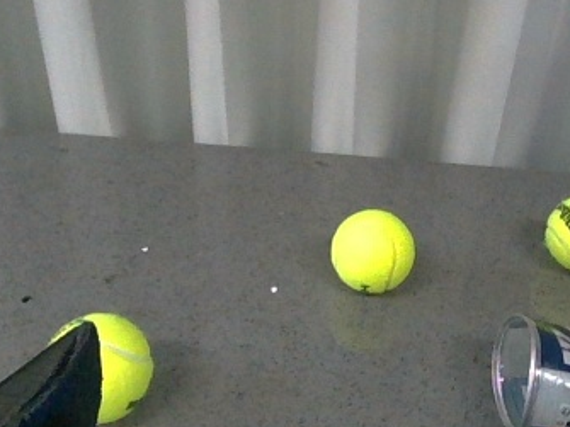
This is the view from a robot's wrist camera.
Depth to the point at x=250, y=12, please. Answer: 676 millimeters
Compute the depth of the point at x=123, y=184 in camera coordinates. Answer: 690 millimeters
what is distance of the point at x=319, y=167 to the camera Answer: 739 millimeters
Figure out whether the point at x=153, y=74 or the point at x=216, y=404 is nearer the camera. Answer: The point at x=216, y=404
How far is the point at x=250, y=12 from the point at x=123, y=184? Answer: 214 millimeters
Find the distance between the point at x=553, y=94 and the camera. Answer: 703 millimeters
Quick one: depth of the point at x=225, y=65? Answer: 694 millimeters
